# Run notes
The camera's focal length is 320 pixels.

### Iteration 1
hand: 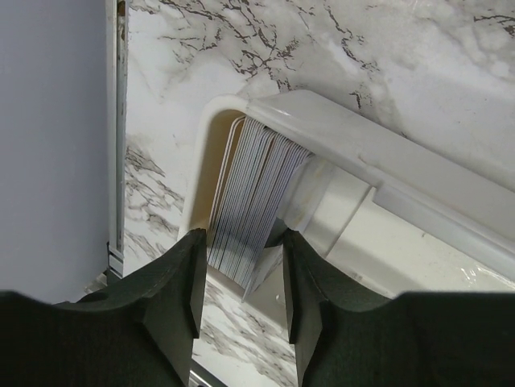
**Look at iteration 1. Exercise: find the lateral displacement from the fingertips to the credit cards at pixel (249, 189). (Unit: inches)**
0.1 inches right.


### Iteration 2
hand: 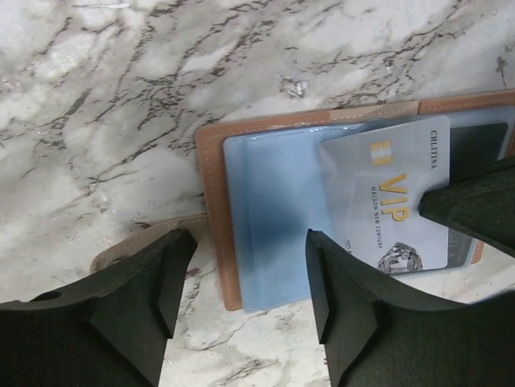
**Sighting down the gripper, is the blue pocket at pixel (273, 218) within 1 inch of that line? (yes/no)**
Yes.

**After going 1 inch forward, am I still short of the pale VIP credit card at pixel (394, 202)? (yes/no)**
No.

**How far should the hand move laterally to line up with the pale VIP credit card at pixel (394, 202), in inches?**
2.8 inches right.

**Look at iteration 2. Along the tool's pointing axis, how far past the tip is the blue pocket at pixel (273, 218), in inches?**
Approx. 0.4 inches.

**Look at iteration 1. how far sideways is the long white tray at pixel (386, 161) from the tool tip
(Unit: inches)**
2.0 inches right.

